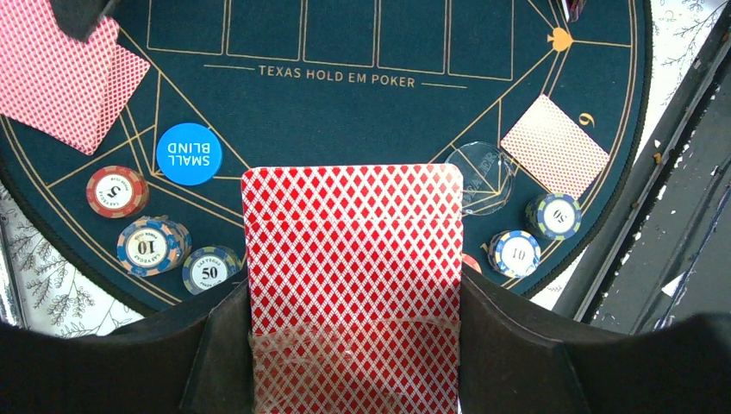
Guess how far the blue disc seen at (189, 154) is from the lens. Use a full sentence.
Along the camera's viewing axis, the blue disc seen at (189, 154) is 294 millimetres out.
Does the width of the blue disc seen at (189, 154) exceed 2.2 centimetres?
Yes
